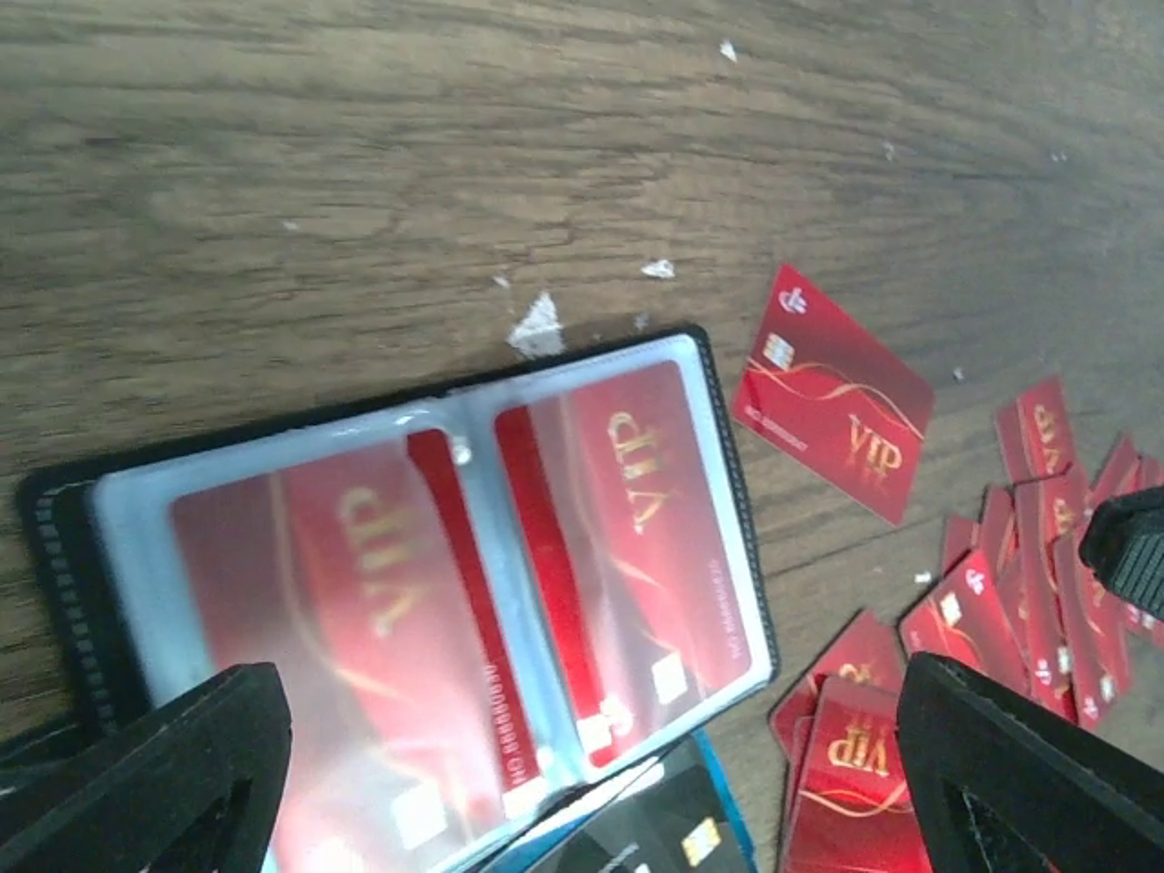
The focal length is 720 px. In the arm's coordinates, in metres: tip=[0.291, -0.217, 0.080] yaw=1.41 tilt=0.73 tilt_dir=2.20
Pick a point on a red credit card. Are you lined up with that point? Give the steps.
Red credit card: pixel (855, 822)
Where the gripper would land, going straight down: (437, 628)
Offset right in the picture ≈ 0.139 m
Offset up in the picture ≈ -0.078 m
Picture right, in the arm's axes = (cos(yaw), sin(yaw)) = (cos(1.41), sin(1.41)) = (0.160, 0.987)
Picture up, in the arm's axes = (-sin(yaw), cos(yaw)) = (-0.987, 0.160)
Move = offset right × picture right + offset up × picture up = 0.139 × (0.160, 0.987) + (-0.078) × (-0.987, 0.160) = (0.099, 0.125) m
New position = tip + move = (0.291, -0.217) + (0.099, 0.125) = (0.390, -0.092) m
Distance to move = √(0.099² + 0.125²) = 0.159 m
Lined up (within 0.02 m)? 0.159 ≥ 0.02, so no
